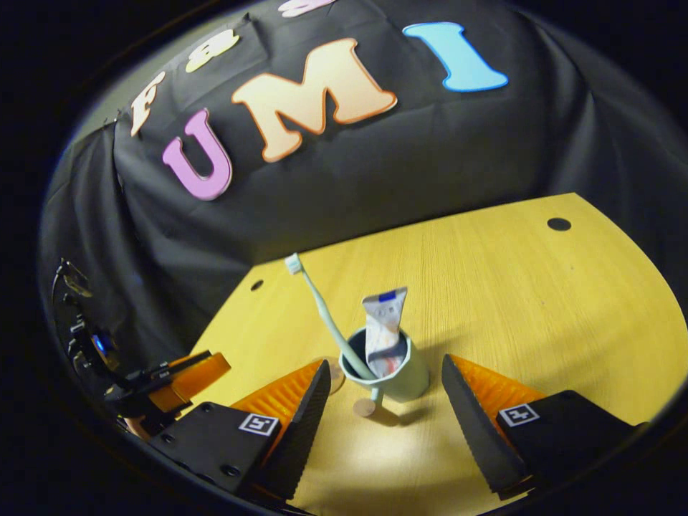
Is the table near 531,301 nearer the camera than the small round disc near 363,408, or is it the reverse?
the small round disc
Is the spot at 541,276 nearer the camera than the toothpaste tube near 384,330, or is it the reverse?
the toothpaste tube near 384,330
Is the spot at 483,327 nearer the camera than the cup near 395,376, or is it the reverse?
the cup near 395,376
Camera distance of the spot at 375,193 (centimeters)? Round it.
54cm
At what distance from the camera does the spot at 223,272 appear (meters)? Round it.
0.74m
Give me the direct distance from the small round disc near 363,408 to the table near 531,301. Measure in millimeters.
249mm
